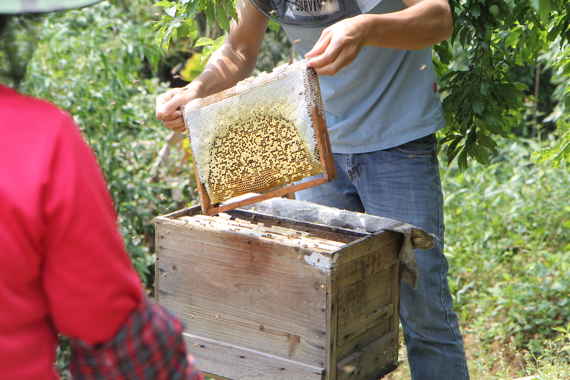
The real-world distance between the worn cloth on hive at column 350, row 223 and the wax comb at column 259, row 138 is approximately 35 cm.
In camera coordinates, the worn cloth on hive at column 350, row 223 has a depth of 216 cm.
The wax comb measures 40 cm across.
